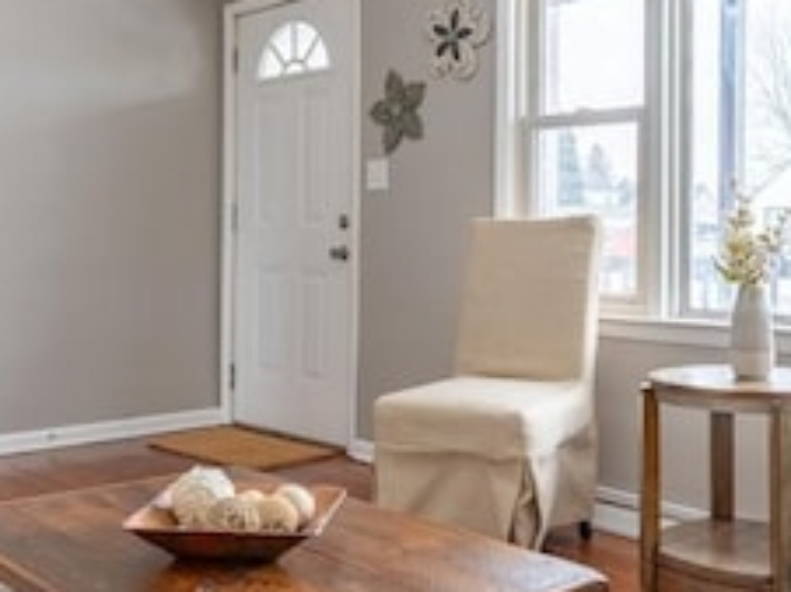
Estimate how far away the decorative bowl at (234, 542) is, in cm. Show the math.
Opposite edges: (124, 528), (343, 506)
Actual span ≈ 32.8 cm
Apparent span = √((343 - 124)² + (528 - 506)²) = 220 px
Focal length ≈ 1080 px
Depth = focal length × actual span / apparent span = 1080 × 32.8 / 220 = 161.0 cm
